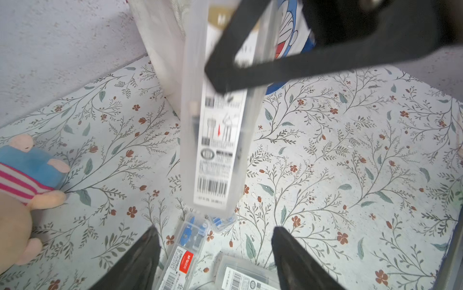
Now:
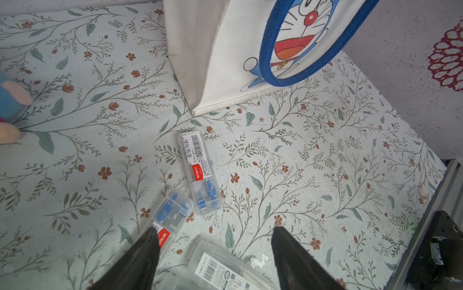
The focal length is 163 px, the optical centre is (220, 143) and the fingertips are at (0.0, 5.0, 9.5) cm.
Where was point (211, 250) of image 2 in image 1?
[233, 263]
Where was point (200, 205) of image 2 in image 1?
[216, 222]
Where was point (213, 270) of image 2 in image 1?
[238, 282]
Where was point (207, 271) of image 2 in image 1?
[233, 284]
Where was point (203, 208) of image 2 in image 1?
[219, 225]
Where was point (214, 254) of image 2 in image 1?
[237, 267]
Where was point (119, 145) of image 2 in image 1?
[139, 185]
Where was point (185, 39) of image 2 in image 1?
[172, 77]
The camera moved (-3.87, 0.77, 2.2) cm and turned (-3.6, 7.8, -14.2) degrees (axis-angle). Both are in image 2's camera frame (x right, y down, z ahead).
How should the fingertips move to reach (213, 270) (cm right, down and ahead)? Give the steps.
In image 1: (238, 282)
Lens distortion: small, but non-square pixels can throw off triangulation
Depth ≈ 20.8 cm
Right of the camera ≈ -0.9 cm
Down from the camera ≈ 15.3 cm
From the fingertips = (right, down, depth) - fingertips = (-0.9, 15.3, 20.8) - (0.0, 5.0, 9.5) = (-0.9, 10.3, 11.3) cm
Would the fingertips close on that exact spot? no
